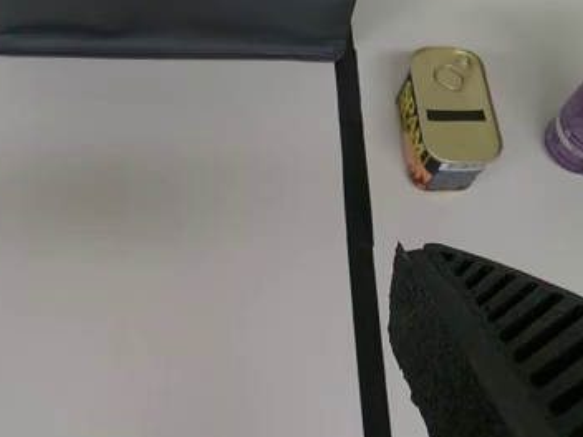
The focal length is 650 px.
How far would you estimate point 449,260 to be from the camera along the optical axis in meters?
0.111

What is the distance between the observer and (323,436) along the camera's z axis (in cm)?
42.0

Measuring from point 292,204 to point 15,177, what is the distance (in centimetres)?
20.9

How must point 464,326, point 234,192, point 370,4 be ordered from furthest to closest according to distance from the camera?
point 370,4, point 234,192, point 464,326

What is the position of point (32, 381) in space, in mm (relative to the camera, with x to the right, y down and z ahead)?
(-170, 107, 410)

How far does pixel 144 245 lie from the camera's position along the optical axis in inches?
18.10

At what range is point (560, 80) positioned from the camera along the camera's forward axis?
0.569m

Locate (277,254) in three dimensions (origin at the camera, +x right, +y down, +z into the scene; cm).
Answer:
(-1.1, 2.5, 46.9)

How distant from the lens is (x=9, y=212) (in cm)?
45.8

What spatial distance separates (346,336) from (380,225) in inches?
3.50

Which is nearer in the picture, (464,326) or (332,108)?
(464,326)

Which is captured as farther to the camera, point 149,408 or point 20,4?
point 20,4

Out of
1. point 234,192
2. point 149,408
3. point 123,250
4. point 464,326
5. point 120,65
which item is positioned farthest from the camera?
point 120,65

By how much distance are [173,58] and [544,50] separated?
315mm

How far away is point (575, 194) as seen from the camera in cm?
52.1

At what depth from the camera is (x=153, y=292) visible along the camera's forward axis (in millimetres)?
445

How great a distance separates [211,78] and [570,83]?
0.980 ft

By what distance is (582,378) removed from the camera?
0.267ft

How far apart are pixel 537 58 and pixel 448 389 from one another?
0.541 meters

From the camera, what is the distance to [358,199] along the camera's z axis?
496 millimetres

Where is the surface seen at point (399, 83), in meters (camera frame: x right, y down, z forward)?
(0.087, -0.111, 0.548)

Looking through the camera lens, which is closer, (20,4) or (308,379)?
(308,379)

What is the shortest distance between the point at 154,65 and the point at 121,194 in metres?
0.121
